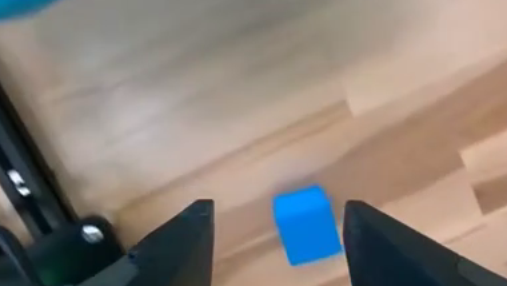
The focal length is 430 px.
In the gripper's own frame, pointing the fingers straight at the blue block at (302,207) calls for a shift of 1.9 cm to the right and 5.4 cm down.
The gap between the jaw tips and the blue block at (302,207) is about 12.4 cm.
